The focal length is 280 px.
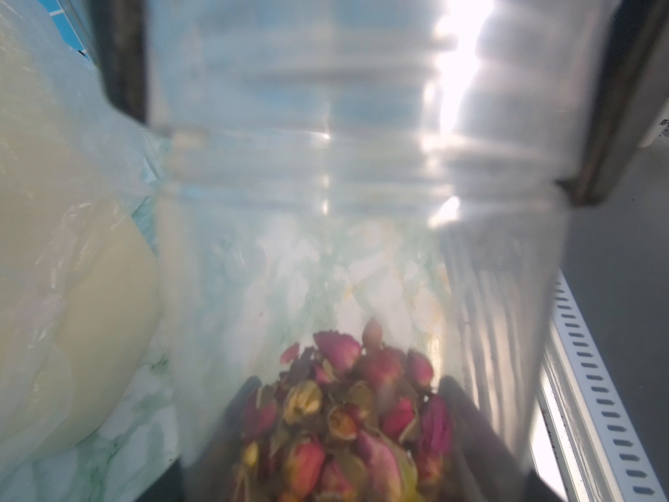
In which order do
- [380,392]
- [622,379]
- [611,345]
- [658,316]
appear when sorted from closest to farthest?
[380,392]
[622,379]
[611,345]
[658,316]

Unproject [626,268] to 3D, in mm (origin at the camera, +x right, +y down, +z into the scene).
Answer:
(417, 24, 387)

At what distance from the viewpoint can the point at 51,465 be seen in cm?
25.3

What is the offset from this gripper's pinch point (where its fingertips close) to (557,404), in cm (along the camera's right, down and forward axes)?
(22.5, 10.1, 18.9)

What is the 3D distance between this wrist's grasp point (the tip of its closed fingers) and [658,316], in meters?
0.477

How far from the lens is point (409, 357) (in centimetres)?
12.8

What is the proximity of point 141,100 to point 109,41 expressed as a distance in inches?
0.45

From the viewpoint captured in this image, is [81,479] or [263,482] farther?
[81,479]

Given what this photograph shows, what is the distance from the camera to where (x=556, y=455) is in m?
0.264

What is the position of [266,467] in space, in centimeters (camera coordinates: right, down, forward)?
(-1.5, 4.6, 6.7)

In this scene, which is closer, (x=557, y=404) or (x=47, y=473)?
(x=47, y=473)

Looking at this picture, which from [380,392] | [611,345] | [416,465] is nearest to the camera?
[416,465]

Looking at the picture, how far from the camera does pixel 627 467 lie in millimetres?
255

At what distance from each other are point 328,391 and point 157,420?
192 mm

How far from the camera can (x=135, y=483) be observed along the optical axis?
0.816 ft

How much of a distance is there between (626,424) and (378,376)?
1.030 ft

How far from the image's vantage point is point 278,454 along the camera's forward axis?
0.233ft

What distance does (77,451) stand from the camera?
0.259 metres

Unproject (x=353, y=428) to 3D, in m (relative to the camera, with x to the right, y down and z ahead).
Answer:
(0.005, 0.043, 0.076)

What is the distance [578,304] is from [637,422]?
123 millimetres

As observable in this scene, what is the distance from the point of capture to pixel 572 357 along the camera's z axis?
0.313 meters

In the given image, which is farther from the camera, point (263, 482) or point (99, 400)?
point (99, 400)

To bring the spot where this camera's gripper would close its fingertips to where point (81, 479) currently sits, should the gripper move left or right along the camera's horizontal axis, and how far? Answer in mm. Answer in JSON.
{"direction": "left", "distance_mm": 211}

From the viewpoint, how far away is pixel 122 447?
0.860 ft

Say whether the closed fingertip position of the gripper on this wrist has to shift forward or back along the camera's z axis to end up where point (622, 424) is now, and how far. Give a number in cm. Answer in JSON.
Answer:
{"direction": "forward", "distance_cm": 17.7}

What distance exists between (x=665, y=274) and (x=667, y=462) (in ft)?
0.826

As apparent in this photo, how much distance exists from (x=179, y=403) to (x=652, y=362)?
0.506 m
